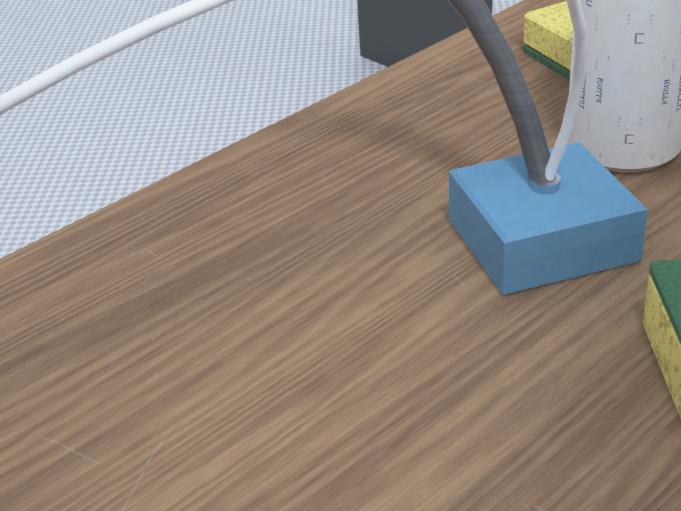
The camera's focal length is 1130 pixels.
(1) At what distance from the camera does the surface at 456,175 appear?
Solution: ~22.5in.
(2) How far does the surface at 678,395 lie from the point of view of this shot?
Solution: ~18.3in.
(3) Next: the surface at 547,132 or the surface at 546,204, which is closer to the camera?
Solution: The surface at 546,204.
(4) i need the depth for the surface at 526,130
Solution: ~21.6in.
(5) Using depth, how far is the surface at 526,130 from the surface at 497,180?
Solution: ~1.2in.
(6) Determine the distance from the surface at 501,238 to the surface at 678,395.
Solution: ~4.3in.
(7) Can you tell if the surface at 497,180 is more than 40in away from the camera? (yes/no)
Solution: No.
